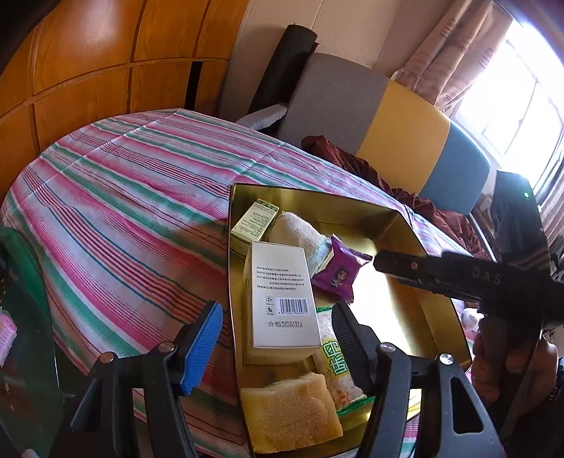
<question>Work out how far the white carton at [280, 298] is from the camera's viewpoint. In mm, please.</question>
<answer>156 millimetres</answer>
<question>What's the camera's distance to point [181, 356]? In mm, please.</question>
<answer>69 millimetres</answer>
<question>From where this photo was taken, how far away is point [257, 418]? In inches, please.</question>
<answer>4.4 inches</answer>
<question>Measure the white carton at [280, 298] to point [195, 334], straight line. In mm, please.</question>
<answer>81 millimetres</answer>
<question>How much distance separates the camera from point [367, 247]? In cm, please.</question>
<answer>31.0 centimetres</answer>
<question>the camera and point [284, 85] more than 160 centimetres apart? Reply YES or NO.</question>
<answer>NO</answer>
